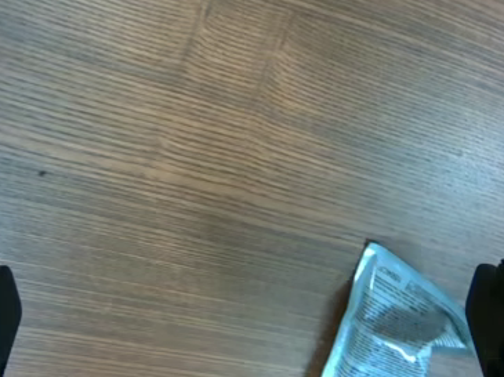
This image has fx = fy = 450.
side-to-side offset of the silver packet from fingertips
Taken left-right from the claw, the silver packet is located 3 inches right.
Depth estimate for the silver packet, please.
The distance from the camera to the silver packet is 9 inches.
